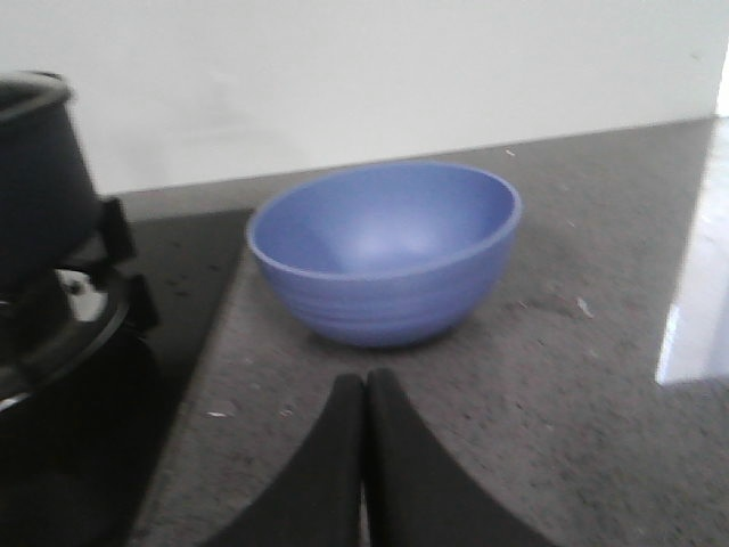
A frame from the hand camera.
3D dist the spot at pixel (231, 299) to the spot at pixel (403, 138) (millimetres) = 280
the spot at pixel (376, 325) depth estimate (millimetres) = 266
camera-to-spot at pixel (319, 360) distance (millimetres) = 314
estimated depth of the spot at pixel (253, 341) (millimetres) = 339
more remote of the spot at pixel (231, 299) and the spot at pixel (403, 138) = spot at pixel (403, 138)
the spot at pixel (465, 37) camera depth (millimetres) = 532
the spot at pixel (597, 59) depth value (millimetres) = 548
Euclidean the spot at pixel (376, 325)–the spot at pixel (465, 37) (millimetres) = 371
